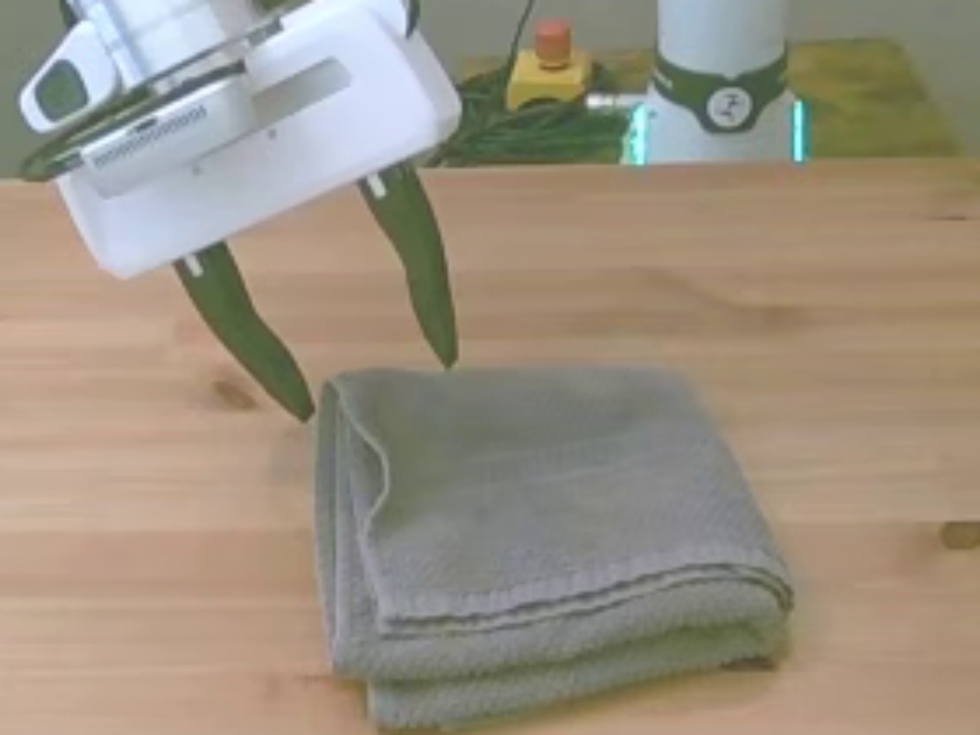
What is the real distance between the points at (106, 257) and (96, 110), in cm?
7.4
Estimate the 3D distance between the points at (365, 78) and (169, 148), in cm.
10.9
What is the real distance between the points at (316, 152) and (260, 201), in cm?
4.0
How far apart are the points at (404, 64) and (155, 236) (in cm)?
15.8
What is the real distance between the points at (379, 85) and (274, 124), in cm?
5.6
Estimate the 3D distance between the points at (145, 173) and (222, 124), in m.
0.049
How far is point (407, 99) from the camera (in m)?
0.600
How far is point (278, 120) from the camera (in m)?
0.622
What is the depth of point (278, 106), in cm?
62.2
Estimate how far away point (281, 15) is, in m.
0.618
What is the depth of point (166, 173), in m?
0.648
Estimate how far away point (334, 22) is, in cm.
59.7
